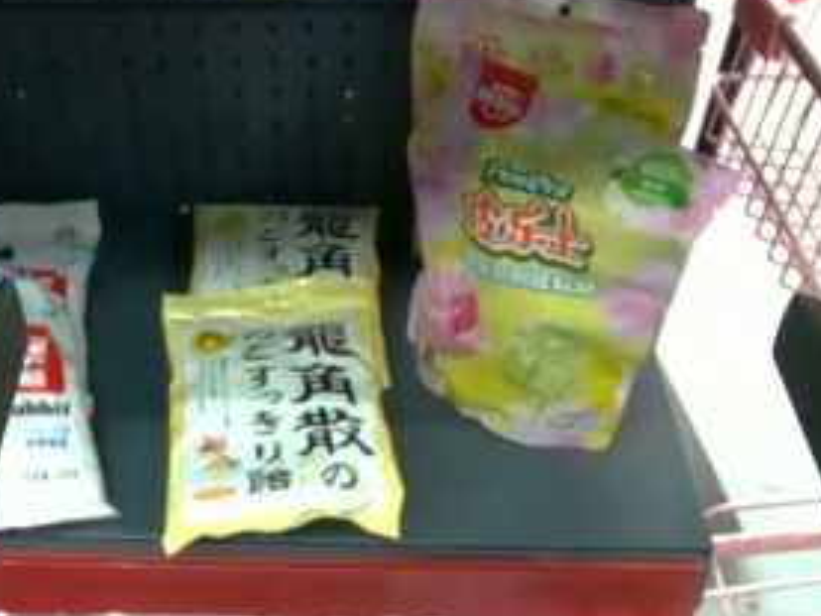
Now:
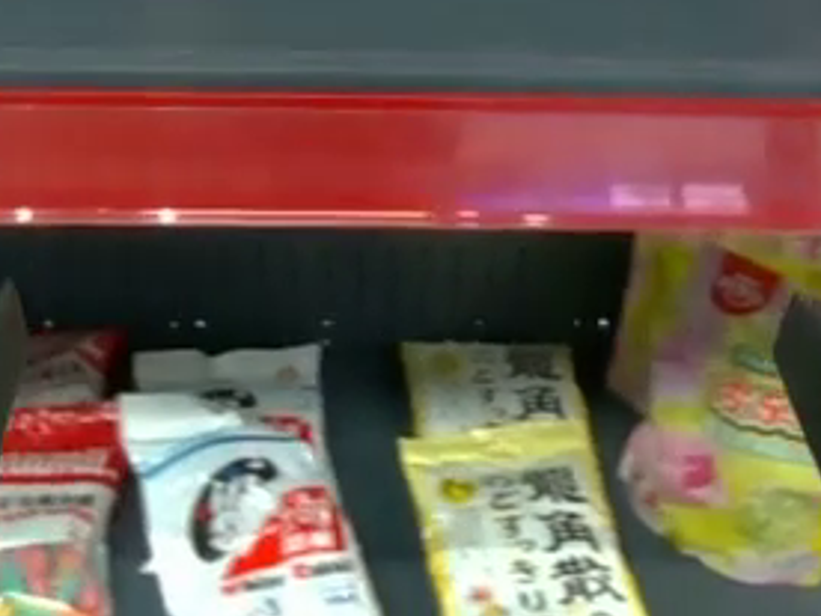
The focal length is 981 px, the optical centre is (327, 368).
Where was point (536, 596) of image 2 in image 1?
[273, 447]
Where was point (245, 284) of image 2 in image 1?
[14, 134]
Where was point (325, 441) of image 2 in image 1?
[83, 296]
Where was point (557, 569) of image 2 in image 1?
[302, 421]
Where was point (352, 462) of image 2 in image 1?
[111, 320]
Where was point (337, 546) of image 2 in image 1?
[52, 386]
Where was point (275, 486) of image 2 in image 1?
out of view
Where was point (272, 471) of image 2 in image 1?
out of view
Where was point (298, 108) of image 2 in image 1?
out of view
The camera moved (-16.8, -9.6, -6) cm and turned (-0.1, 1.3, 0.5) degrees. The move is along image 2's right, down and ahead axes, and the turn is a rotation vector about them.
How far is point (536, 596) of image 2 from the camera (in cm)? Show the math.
Same point in image 1: (273, 447)
Lens distortion: small
Corrected for the turn = (273, 447) rotated by (0.1, -1.3, -0.5) degrees = (251, 446)
Shift in x = 251 - 536 = -285 px
Pixels from centre = 251 - 327 = -76 px
Depth = (focal length * move right - pixels from centre * move ahead) / shift = (981 * (-16.8) - (-76) * (-6)) / (-285) = (-16480.8 - 456) / (-285) = -16936.8 / (-285) = 59.4 cm
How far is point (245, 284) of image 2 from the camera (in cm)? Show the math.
Same point in image 1: (14, 134)
Lens distortion: small
Corrected for the turn = (14, 134) rotated by (0.1, -1.3, -0.5) degrees = (-13, 133)
Shift in x = -13 - 245 = -258 px
Pixels from centre = -13 - 327 = -340 px
Depth = (focal length * move right - pixels from centre * move ahead) / shift = (981 * (-16.8) - (-340) * (-6)) / (-258) = (-16480.8 - 2040) / (-258) = -18520.8 / (-258) = 71.8 cm
